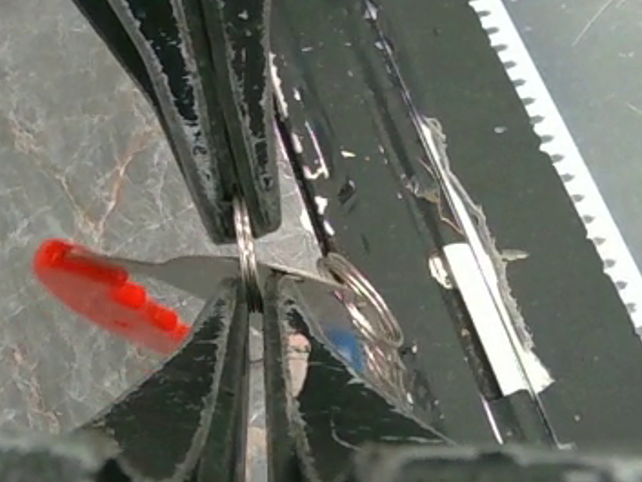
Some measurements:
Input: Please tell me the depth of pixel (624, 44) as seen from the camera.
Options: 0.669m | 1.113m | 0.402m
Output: 0.402m
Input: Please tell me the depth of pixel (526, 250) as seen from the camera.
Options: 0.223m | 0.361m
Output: 0.361m
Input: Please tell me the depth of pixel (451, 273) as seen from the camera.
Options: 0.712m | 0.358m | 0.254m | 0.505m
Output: 0.358m
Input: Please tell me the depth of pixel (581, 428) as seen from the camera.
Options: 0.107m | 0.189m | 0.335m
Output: 0.335m
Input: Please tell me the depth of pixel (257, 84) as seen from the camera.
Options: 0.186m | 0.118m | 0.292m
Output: 0.118m
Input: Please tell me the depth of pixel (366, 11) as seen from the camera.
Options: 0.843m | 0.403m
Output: 0.403m
